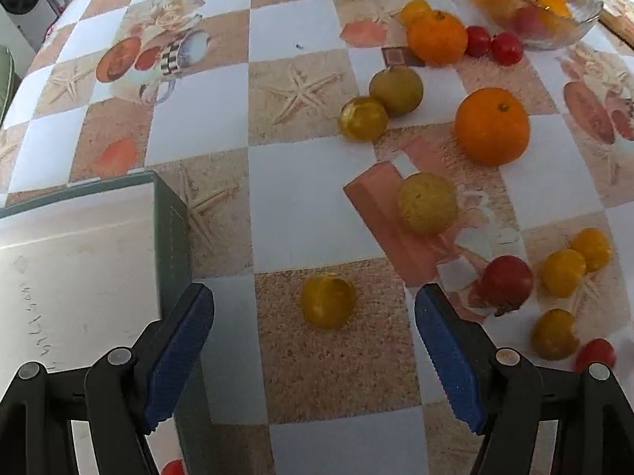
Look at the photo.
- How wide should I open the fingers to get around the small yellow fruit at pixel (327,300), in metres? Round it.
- My estimate is 0.02 metres.
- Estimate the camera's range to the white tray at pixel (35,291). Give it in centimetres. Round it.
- Maybe 14 centimetres.
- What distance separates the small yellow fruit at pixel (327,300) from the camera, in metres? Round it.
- It's 0.12 metres away.
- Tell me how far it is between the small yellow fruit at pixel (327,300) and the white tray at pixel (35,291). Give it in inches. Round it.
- Somewhere around 6 inches.
